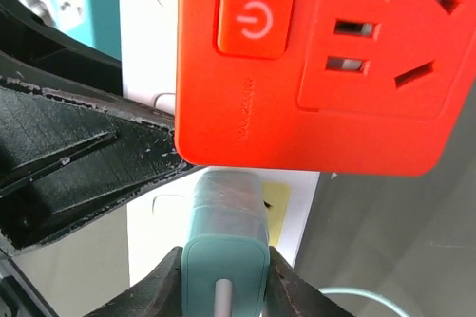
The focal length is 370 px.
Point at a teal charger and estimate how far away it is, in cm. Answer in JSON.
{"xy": [227, 243], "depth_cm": 11.4}
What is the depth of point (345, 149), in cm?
8.1
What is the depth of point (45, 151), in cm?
12.6
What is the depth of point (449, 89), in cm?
7.6
